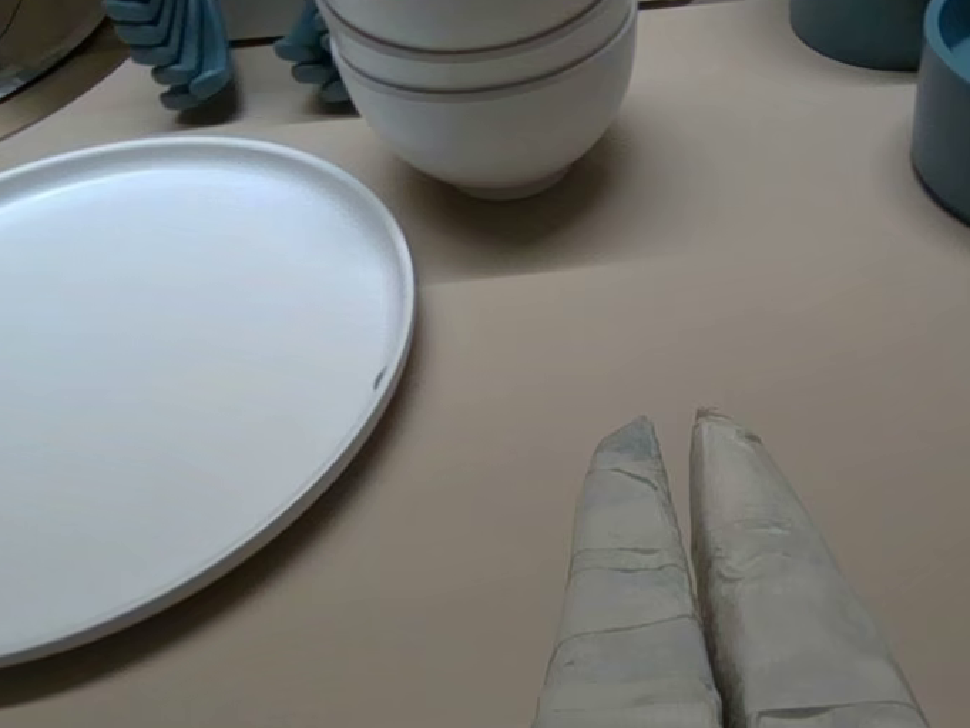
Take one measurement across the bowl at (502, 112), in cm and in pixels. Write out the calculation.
Real span ≈ 9.1 cm
Edge pixels: (371, 125), (620, 101)
Span in the image = √((620 - 371)² + (125 - 101)²) = 250 px
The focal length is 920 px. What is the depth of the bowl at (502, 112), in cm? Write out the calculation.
Distance from the camera = focal length · real span / span in the image = 920 · 9.1 / 250 = 33.5 cm
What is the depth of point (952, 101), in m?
0.320
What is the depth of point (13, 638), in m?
0.256
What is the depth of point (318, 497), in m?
0.289
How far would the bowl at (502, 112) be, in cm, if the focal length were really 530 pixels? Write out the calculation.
Distance from the camera = focal length · real span / span in the image = 530 · 9.1 / 250 = 19.3 cm
